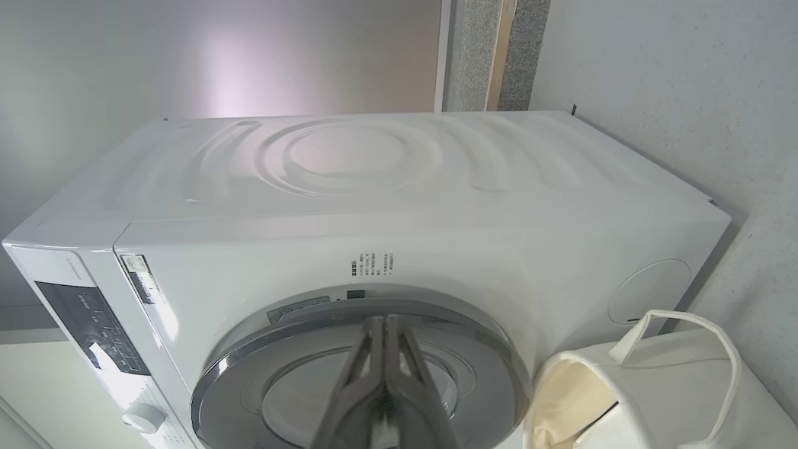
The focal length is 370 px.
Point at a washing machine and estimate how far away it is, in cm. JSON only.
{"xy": [251, 231], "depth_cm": 40.5}
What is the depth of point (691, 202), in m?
0.466
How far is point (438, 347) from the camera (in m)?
0.452
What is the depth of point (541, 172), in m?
0.538
